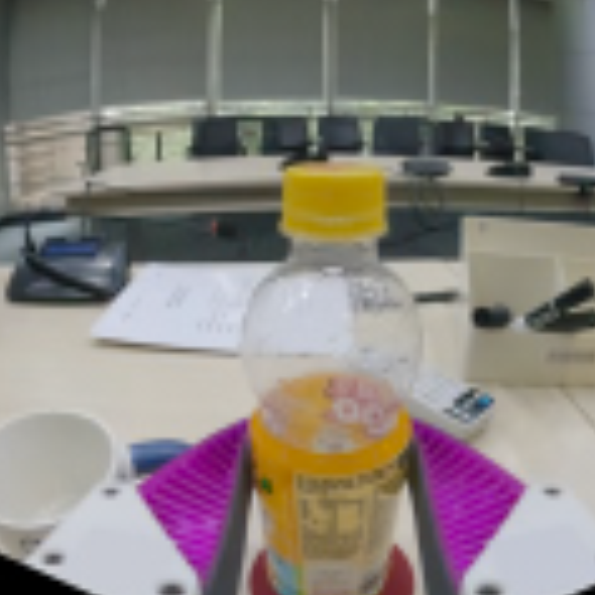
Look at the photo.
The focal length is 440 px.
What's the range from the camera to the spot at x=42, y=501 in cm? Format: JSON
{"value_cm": 22.2}

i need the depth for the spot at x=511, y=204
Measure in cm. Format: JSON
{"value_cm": 167.3}

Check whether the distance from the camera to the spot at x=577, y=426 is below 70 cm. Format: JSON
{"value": true}

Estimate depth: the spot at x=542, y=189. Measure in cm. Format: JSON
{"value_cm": 163.0}

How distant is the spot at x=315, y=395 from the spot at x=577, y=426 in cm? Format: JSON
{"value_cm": 29.9}

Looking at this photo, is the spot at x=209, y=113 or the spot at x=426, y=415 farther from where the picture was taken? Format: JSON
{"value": "spot at x=209, y=113"}

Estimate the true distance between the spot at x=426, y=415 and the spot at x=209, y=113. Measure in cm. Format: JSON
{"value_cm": 513.5}

